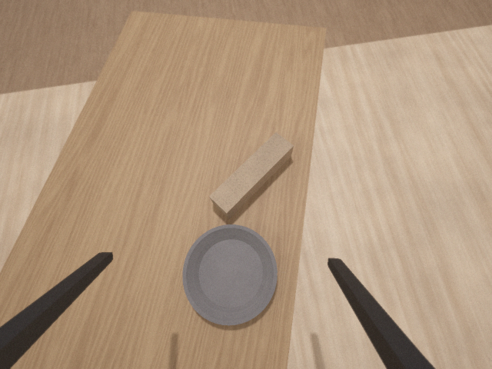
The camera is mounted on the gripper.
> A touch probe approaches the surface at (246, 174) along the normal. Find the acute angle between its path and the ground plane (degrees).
about 90°
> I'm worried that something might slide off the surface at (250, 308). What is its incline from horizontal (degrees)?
about 47°
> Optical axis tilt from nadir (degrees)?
about 21°
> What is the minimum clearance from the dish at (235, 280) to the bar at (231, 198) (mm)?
about 9 millimeters
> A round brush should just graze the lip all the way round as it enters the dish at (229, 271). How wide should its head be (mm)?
about 80 millimeters
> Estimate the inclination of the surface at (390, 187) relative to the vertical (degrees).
about 90°
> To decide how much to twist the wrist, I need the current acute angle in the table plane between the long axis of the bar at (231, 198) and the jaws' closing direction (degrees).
about 47°
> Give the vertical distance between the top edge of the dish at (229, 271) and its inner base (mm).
about 10 millimeters
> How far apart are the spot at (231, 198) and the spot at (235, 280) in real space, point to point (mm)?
about 77 millimeters
